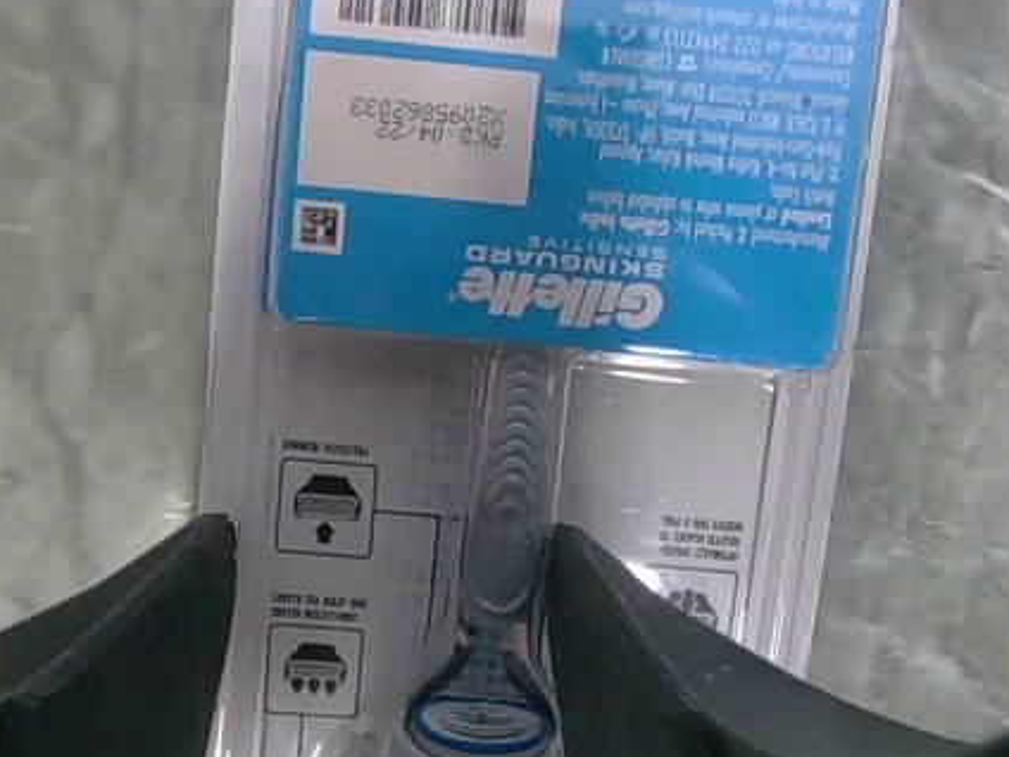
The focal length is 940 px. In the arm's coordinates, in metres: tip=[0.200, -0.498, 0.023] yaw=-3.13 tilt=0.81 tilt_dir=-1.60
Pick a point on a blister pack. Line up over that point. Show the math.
Blister pack: pixel (555, 127)
Going straight down, the gripper lands at: (390, 542)
Error right in the picture ~ 0.023 m
Error up in the picture ~ 0.062 m
Picture right, in the arm's axes = (cos(yaw), sin(yaw)) = (cos(-3.13), sin(-3.13)) = (-1.000, -0.012)
Picture up, in the arm's axes = (-sin(yaw), cos(yaw)) = (0.012, -1.000)
Move = error right * picture right + error up * picture up = 0.023 * (-1.000, -0.012) + 0.062 * (0.012, -1.000) = (-0.022, -0.062) m
New position = tip + move = (0.200, -0.498) + (-0.022, -0.062) = (0.178, -0.560) m
Distance to move = sqrt((-0.022)**2 + (-0.062)**2) = 0.066 m
Lined up to begin with (within 0.02 m)? 0.066 >= 0.02, so no
